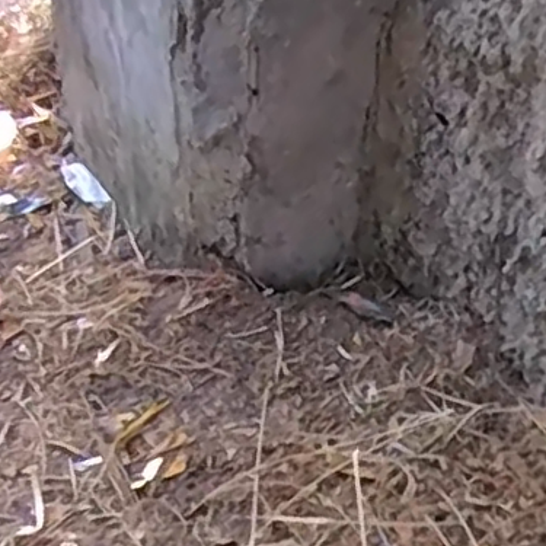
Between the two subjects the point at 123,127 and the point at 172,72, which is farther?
the point at 123,127

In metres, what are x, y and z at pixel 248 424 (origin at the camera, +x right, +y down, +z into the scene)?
(-0.032, 0.194, 1.132)

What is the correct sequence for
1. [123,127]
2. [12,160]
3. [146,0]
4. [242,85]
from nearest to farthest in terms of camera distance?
[242,85]
[146,0]
[123,127]
[12,160]

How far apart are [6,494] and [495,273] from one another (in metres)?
0.674

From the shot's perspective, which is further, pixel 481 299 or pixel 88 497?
pixel 481 299

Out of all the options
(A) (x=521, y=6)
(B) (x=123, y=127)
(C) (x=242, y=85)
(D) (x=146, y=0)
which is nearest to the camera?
(A) (x=521, y=6)

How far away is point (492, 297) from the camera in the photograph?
116.4 centimetres

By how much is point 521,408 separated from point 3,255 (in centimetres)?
86.6

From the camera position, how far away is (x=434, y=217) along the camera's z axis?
4.022ft

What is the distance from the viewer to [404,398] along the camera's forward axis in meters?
1.136

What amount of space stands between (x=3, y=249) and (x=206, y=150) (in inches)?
18.83

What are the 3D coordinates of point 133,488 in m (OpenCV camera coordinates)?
(-0.171, 0.263, 1.077)

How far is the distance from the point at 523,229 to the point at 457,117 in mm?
166

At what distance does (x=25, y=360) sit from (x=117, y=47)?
0.507 metres

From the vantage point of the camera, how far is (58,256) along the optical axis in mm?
1435

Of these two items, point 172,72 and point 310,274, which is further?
point 310,274

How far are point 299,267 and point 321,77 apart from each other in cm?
29.3

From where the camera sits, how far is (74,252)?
1430 mm

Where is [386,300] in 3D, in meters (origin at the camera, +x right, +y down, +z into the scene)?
(0.165, 0.040, 1.281)

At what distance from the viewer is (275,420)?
3.704 feet

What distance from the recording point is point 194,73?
3.816ft

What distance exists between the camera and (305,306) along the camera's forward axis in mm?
1248

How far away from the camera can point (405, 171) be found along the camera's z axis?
1245 mm
